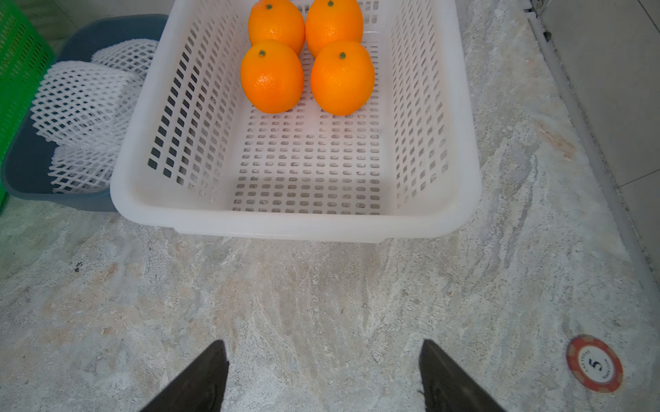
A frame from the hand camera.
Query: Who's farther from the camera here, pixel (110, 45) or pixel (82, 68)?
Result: pixel (110, 45)
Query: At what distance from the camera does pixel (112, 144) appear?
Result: 26.5 centimetres
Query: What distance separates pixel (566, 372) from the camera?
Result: 20.4 centimetres
